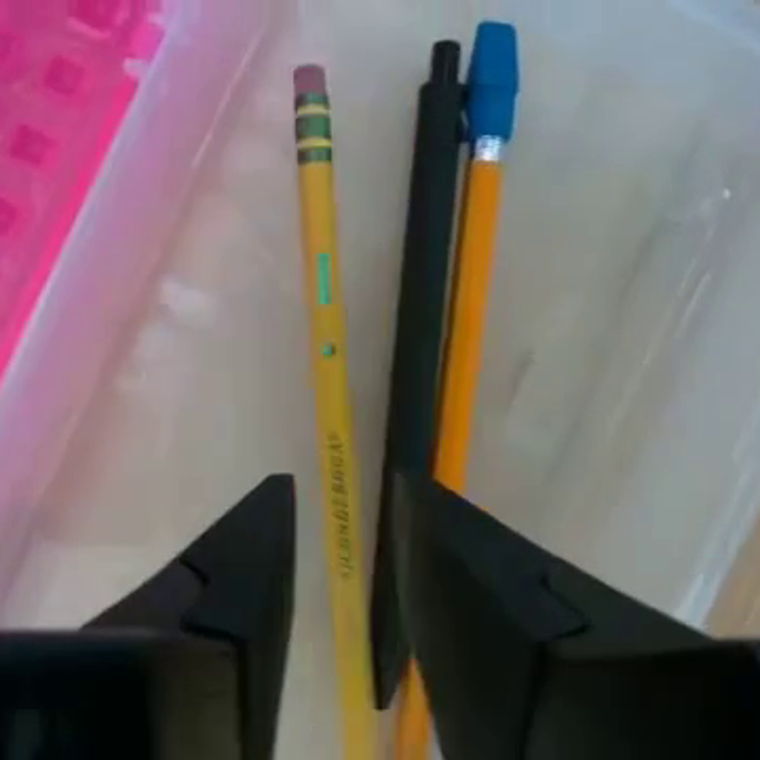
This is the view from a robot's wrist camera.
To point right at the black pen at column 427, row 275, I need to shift 0.8 inches to the right and 1.1 inches up.
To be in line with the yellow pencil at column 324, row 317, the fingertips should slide 0.1 inches to the left.
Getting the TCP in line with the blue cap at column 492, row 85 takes 1.3 inches to the right and 2.6 inches up.
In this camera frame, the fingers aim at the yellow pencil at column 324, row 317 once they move up.
